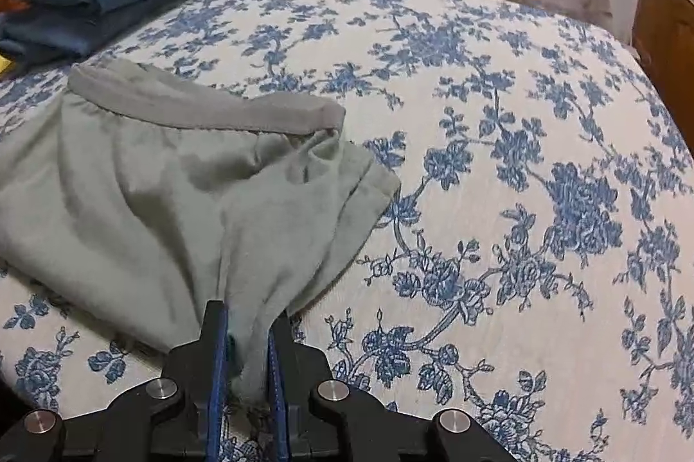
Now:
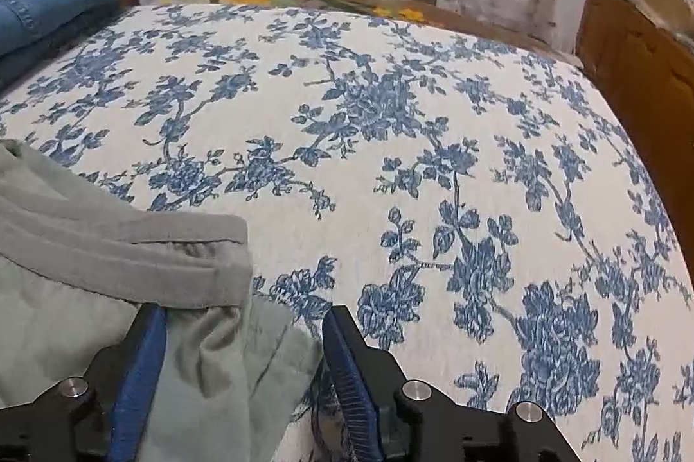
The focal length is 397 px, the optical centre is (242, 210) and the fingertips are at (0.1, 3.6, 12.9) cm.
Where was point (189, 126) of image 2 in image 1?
[287, 55]
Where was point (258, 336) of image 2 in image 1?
[350, 164]
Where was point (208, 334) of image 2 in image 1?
[314, 146]
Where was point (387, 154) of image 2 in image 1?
[442, 75]
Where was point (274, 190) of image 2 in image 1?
[357, 93]
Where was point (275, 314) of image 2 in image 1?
[365, 152]
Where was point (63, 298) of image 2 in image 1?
[198, 136]
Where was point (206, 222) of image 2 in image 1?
[312, 96]
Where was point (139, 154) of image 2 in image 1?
[248, 73]
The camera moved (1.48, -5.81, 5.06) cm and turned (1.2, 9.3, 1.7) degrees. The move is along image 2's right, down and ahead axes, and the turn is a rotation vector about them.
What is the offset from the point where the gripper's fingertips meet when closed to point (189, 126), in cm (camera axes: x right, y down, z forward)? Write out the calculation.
In image 1: (287, 55)
Lens distortion: too large to triangulate
Estimated depth ~ 22.4 cm
Right of the camera ~ -3.0 cm
Down from the camera ~ -4.9 cm
Offset = (right, down, depth) - fingertips = (-3.0, -4.9, 22.4) - (0.1, 3.6, 12.9) = (-3.1, -8.5, 9.5) cm
Would closing now pinch that exact spot? no
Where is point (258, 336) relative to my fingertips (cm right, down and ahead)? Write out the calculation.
In image 1: (350, 164)
Lens distortion: small
With the camera's turn undone = (350, 164) rotated by (-1.2, -9.3, -1.7) degrees = (282, 172)
Parallax in y = 172 - 336 = -164 px
Pixels from centre = 172 - 210 = -38 px
Depth = (focal length * move down - pixels from centre * move ahead) / parallax = (397 * (-5.81) - (-38) * 5.06) / (-164) = (-2306.57 - (-192.28)) / (-164) = -2114.29 / (-164) = 12.9 cm
Right of the camera = (x - centre x) * depth / focal length = (258 - 242) * 12.9 / 397 = 0.5 cm
Down from the camera = (y - centre y) * depth / focal length = (336 - 210) * 12.9 / 397 = 4.1 cm
Offset = (right, down, depth) - fingertips = (0.5, 4.1, 12.9) - (0.1, 3.6, 12.9) = (0.4, 0.5, 0.0) cm
Would closing now pinch that exact spot? yes
